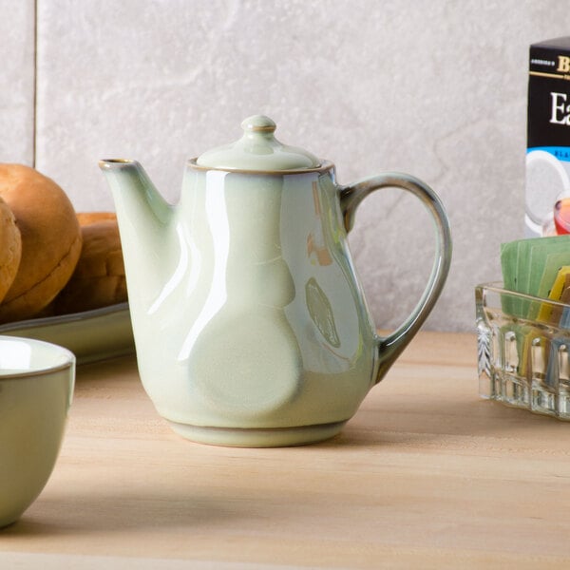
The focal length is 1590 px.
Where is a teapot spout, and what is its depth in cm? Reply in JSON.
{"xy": [139, 219], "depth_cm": 74.2}
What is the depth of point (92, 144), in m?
1.05
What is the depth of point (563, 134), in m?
0.89
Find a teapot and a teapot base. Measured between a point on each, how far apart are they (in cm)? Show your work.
Teapot: at (256, 292), depth ≈ 72.4 cm
Teapot base: at (258, 435), depth ≈ 73.9 cm
Difference in the image plane ≈ 6.7 cm
Depth difference = 73.9 - 72.4 = 1.5 cm
Distance = √(difference in the image plane² + depth difference²) = √(6.7² + 1.5²) = 6.9 cm
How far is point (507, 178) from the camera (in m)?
1.01
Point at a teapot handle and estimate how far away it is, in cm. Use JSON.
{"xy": [439, 261], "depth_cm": 76.4}
